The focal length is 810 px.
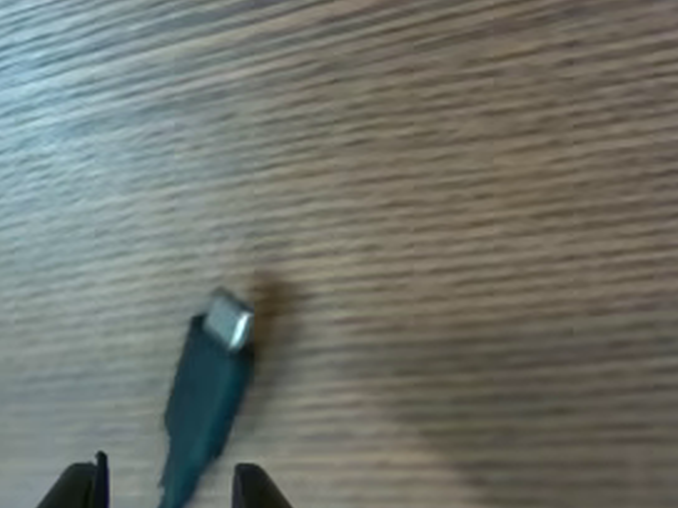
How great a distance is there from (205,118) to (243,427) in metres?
0.054

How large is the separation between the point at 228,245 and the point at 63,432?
5.1 cm

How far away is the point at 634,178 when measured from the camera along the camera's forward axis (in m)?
0.124

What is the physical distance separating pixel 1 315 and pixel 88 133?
41mm

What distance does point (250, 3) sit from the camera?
0.411 ft

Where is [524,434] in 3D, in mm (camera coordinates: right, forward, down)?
(28, 136, 28)

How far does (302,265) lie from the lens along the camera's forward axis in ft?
0.441

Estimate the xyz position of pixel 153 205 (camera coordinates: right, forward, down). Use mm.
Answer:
(-32, 136, -8)

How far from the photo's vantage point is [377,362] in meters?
0.136

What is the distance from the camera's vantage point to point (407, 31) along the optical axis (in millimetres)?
123

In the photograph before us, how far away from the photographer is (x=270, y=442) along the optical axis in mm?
143

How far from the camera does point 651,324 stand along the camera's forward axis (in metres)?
0.129

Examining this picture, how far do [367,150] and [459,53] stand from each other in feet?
0.064

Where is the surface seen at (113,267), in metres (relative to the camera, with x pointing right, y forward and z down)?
(-0.040, 0.140, 0.003)

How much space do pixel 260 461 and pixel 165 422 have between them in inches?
0.71

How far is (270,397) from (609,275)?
2.21 inches

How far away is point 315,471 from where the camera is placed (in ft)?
0.469

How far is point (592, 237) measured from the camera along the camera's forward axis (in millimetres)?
127
